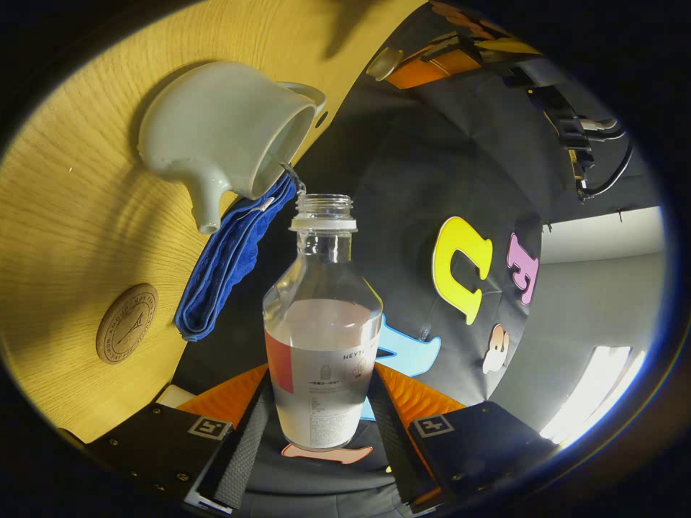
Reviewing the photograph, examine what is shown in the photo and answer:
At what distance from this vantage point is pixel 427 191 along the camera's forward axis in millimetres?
716

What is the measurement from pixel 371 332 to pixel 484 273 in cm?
84.1

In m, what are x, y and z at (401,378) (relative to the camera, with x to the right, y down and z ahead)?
(0.032, 0.073, 0.108)

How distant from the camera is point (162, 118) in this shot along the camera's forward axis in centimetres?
6.2

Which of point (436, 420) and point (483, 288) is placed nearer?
point (436, 420)

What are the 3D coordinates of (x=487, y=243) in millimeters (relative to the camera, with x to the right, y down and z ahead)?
(569, -72, 801)

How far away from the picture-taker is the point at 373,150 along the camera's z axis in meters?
0.68

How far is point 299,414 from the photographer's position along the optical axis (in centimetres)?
9.4

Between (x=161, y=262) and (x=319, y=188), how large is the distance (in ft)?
1.54

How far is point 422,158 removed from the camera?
0.75 meters

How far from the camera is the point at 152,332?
198 mm

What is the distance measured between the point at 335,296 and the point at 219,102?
0.12 metres

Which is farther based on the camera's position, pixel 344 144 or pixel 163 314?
pixel 344 144

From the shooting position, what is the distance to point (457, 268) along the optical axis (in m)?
0.70

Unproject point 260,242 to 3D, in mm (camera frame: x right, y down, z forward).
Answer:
(-195, -43, 507)

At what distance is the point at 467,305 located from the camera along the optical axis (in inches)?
27.89

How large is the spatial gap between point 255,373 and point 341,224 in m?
0.10

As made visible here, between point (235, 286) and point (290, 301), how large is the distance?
43.3cm

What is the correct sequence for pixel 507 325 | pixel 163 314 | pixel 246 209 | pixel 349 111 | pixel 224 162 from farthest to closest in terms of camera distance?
pixel 507 325 > pixel 349 111 > pixel 246 209 > pixel 163 314 > pixel 224 162

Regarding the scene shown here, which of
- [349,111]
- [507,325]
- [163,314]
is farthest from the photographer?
[507,325]

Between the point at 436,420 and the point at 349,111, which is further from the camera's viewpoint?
the point at 349,111

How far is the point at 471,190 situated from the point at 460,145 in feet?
0.77

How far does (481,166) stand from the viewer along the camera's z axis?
85.4cm
